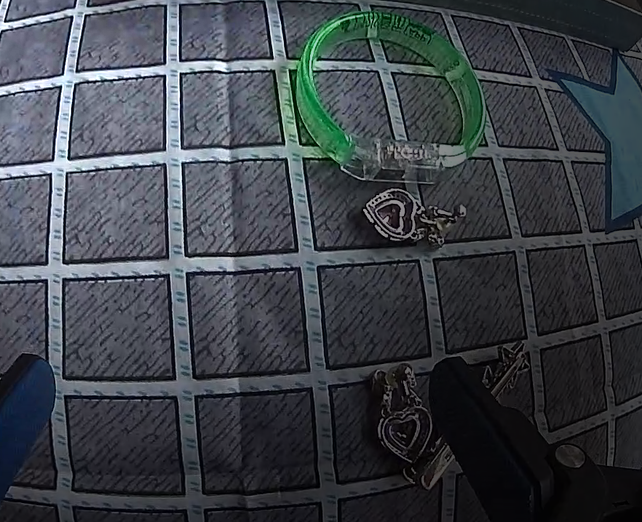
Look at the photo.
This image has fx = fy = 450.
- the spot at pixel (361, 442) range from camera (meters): 0.145
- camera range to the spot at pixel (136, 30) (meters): 0.159
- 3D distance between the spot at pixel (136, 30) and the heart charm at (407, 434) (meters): 0.190
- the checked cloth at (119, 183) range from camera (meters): 0.146
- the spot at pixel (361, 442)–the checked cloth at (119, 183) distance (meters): 0.123
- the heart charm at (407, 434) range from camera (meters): 0.146
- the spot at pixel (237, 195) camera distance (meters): 0.153
